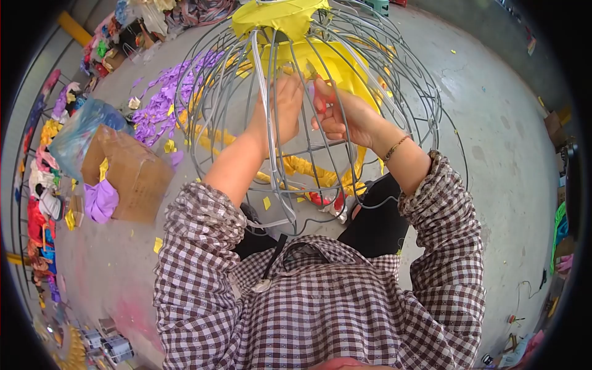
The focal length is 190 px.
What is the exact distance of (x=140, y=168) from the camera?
87.0cm

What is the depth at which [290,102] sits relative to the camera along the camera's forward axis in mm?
291

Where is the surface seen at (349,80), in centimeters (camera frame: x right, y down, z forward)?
(12.5, -23.5, 33.6)

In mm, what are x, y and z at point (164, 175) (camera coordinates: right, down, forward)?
(-865, -112, 1113)

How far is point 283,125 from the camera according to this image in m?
0.302

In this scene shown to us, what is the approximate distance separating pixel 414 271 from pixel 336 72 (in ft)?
1.388

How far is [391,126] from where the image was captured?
0.244 metres

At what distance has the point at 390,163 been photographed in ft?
0.868

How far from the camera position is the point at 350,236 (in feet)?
5.071

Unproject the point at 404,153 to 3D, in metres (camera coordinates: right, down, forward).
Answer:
(0.169, -0.056, 0.239)

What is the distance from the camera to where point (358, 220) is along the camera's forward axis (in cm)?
152.7

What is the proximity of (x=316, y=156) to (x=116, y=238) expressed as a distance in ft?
5.338

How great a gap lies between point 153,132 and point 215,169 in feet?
5.332

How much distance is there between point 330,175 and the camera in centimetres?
48.9

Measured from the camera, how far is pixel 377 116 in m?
0.245

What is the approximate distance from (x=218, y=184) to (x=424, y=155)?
1.019ft

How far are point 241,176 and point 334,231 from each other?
2.559 feet
